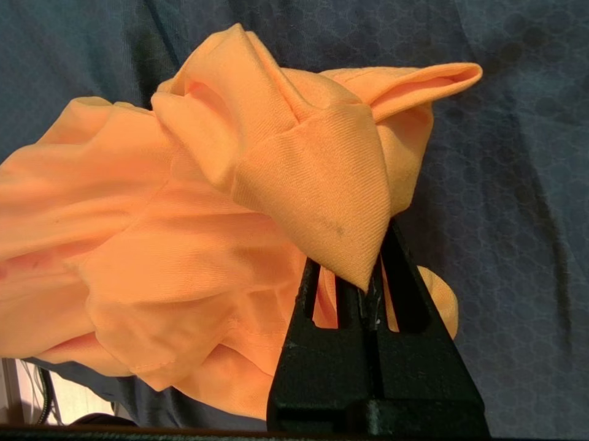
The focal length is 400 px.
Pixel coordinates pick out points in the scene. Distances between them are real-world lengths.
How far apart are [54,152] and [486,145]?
8.18 inches

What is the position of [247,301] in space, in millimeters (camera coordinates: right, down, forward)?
(-20, 36, 174)

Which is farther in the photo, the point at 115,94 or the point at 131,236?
the point at 115,94

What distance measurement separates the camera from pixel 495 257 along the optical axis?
18.6 cm

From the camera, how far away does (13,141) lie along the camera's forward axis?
33.1 cm

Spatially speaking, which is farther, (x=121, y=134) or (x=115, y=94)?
(x=115, y=94)

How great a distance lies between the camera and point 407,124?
13.1cm

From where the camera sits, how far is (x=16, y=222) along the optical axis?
0.217 m

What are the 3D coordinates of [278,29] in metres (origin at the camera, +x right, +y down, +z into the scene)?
(-0.008, -0.101, 0.211)

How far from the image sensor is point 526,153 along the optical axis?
6.72 inches

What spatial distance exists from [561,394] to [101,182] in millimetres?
247

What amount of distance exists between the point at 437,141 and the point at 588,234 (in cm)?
7.8

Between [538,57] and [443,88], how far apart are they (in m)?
0.068

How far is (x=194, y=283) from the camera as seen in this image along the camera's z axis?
162 mm

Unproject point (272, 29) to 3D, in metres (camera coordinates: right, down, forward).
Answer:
(-0.012, -0.102, 0.213)

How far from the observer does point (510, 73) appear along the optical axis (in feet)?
0.547

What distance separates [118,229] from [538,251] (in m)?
0.200

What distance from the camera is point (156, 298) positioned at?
0.165 meters

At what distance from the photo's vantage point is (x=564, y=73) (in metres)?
0.157

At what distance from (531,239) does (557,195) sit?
23 mm
